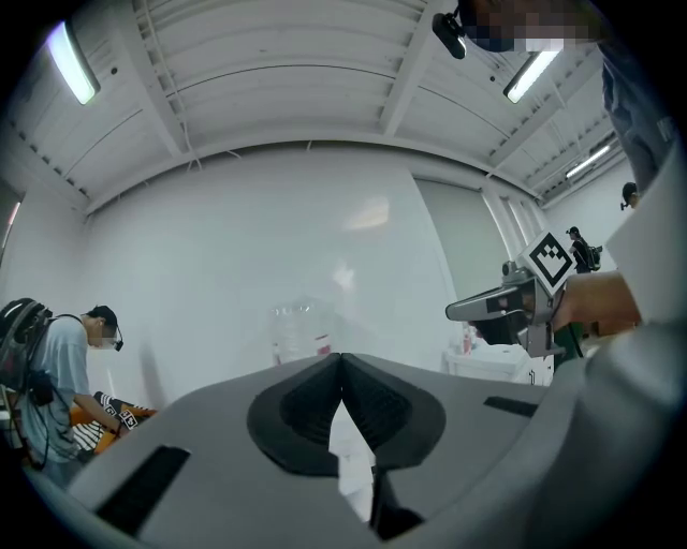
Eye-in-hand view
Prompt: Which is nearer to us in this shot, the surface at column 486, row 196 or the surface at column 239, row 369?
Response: The surface at column 239, row 369

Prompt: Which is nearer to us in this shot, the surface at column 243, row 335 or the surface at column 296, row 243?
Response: The surface at column 243, row 335

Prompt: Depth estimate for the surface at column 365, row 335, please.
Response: 32.7 inches

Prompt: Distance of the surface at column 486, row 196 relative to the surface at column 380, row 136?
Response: 68.6 inches

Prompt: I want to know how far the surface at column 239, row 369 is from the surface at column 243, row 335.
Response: 7.2 inches

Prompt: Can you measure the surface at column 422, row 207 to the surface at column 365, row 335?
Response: 40.9 inches

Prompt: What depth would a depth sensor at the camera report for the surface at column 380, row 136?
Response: 42.5 inches

